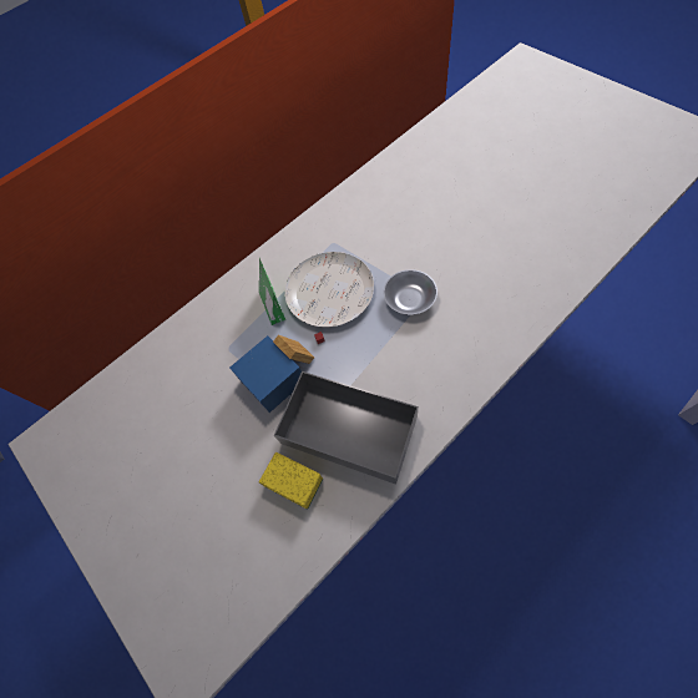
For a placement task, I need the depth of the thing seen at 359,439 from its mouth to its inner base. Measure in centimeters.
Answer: 5.7 cm
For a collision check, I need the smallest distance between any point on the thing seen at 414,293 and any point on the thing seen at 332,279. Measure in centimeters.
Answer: 2.4 cm
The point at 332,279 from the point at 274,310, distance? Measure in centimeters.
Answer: 16.3 cm
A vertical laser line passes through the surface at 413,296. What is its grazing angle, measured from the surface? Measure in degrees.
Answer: 90 deg
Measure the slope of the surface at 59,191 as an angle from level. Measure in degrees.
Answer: 90 deg
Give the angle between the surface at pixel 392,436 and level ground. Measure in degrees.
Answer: 0 deg
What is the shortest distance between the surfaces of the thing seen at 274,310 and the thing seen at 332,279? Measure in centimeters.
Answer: 1.6 cm
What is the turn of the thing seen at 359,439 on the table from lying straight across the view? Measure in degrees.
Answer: 20 deg
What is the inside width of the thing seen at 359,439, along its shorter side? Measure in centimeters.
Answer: 13.4 cm
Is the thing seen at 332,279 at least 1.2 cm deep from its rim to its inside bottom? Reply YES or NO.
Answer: YES
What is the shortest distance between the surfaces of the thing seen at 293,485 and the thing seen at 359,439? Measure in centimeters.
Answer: 2.3 cm
